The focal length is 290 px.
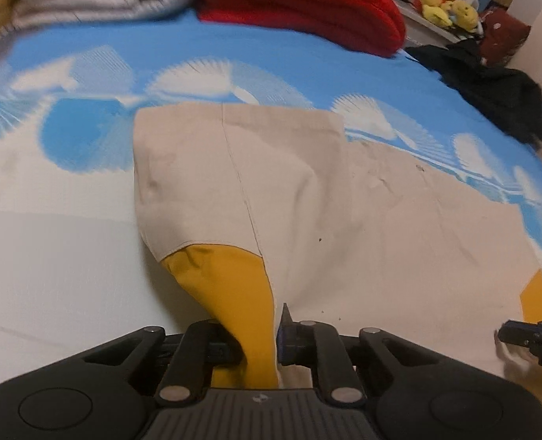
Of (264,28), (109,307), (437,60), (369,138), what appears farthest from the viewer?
(437,60)

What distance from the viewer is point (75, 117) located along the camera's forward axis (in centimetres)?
32.5

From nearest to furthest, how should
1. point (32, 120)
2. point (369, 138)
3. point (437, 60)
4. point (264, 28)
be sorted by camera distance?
point (32, 120) → point (369, 138) → point (264, 28) → point (437, 60)

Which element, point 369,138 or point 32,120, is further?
point 369,138

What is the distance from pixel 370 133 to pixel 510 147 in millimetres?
677

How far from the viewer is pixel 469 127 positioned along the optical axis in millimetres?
646

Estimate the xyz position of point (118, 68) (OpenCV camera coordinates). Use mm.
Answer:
(-262, -268, 406)

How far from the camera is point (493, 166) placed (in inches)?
22.36

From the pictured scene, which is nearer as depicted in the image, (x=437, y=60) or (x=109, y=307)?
(x=109, y=307)

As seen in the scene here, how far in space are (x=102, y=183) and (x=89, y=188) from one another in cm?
1.7

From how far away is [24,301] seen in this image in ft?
0.630

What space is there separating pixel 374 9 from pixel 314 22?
171 mm

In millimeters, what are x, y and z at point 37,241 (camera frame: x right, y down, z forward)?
(-238, 18, 226)

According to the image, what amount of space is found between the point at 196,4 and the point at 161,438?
2.886 feet

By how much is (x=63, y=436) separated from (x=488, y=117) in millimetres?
1203

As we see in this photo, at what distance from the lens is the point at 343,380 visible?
0.063 metres

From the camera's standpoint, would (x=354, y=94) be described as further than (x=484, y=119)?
No

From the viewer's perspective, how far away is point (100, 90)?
0.365 meters

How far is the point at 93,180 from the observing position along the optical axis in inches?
11.10

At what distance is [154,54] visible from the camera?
0.453 meters

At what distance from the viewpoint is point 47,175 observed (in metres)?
0.268

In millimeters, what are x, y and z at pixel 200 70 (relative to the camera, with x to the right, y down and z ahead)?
(-121, -260, 448)

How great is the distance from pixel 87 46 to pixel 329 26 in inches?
23.89
